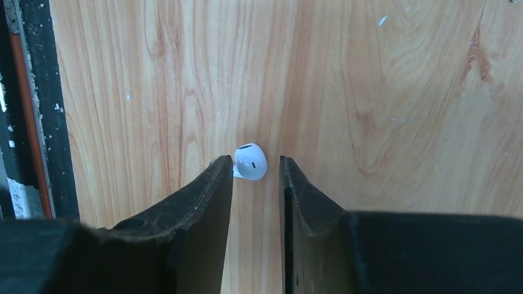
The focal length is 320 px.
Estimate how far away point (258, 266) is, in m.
0.188
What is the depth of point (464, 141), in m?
0.147
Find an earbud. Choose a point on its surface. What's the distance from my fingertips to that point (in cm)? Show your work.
Where the fingertips would meet: pixel (251, 166), depth ≈ 14.9 cm
Earbud: pixel (250, 162), depth ≈ 16.0 cm
Ahead = object depth - fingertip depth = 16.0 - 14.9 = 1.1 cm
Right of the fingertips ≈ -0.1 cm
Down from the fingertips ≈ -0.1 cm
Distance = √(ahead² + right² + down²) = √(1.1² + (-0.1)² + (-0.1)²) = 1.1 cm
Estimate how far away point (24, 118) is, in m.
0.192
